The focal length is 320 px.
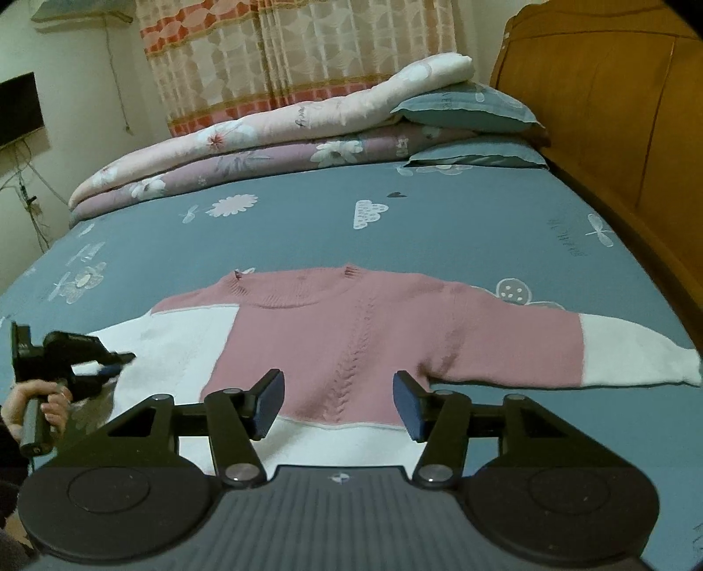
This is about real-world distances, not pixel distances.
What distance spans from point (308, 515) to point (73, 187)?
99.82 inches

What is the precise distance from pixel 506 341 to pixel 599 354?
0.401ft

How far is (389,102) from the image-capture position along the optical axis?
31.37 inches

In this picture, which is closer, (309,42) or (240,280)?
(240,280)

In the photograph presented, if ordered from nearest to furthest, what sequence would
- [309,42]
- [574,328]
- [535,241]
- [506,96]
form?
[574,328] → [535,241] → [506,96] → [309,42]

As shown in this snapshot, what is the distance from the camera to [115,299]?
56.7 cm

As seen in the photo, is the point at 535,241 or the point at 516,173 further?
the point at 516,173

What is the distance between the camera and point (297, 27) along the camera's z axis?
5.569ft

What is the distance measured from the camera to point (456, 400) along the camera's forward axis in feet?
0.297

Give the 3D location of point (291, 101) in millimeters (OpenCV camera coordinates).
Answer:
(-357, -1491, 2082)

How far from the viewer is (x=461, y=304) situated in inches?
15.59

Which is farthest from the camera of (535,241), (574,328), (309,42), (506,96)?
(309,42)

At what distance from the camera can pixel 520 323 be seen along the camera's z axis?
0.359 meters

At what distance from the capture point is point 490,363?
1.054 feet

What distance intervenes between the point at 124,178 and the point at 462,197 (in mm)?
1300

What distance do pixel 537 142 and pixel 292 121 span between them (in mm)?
765

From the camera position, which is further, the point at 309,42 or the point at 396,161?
the point at 309,42

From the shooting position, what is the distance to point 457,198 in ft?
2.176

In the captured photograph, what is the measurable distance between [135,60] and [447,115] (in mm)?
2823

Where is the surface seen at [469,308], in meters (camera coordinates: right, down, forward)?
(0.163, 0.007, 0.389)

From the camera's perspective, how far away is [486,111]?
0.734 m

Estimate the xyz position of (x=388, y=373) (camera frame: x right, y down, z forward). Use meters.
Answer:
(0.050, 0.073, 0.334)

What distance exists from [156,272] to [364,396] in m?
0.535
